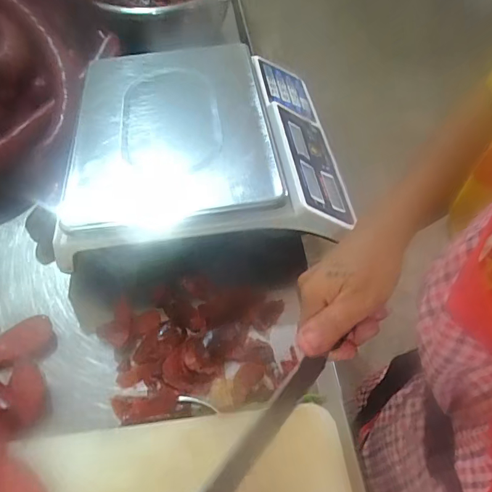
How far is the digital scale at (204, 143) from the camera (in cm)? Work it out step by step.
Endpoints: (57, 216), (355, 216)
Physical span: about 38.9 cm
Span in the image = 355 - 57 = 298 px
Focal length: about 430 px
Depth = focal length * physical span / span in the image = 430 * 38.9 / 298 = 56.1 cm
